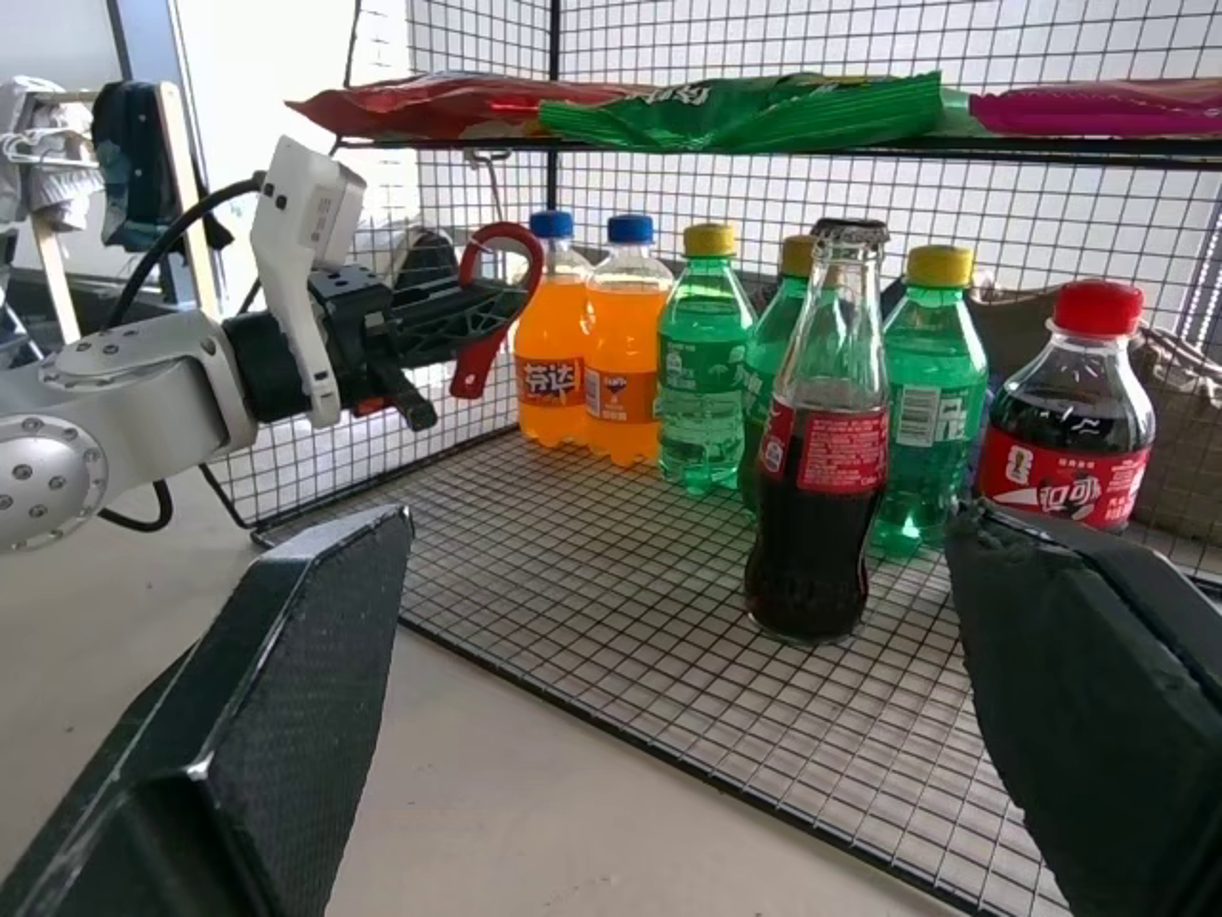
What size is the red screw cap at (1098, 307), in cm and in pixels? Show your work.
True span ≈ 2.1 cm
Opposite edges: (1098, 279), (1098, 335)
Span in pixels = 335 - 279 = 56 px
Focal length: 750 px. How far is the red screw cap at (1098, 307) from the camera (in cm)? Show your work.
Depth = focal length * true span / span in pixels = 750 * 2.1 / 56 = 28.1 cm
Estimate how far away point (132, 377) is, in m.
0.27
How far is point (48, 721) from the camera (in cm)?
27.3
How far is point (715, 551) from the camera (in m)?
0.40
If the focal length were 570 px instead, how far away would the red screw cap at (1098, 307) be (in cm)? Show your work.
Depth = focal length * true span / span in pixels = 570 * 2.1 / 56 = 21.4 cm
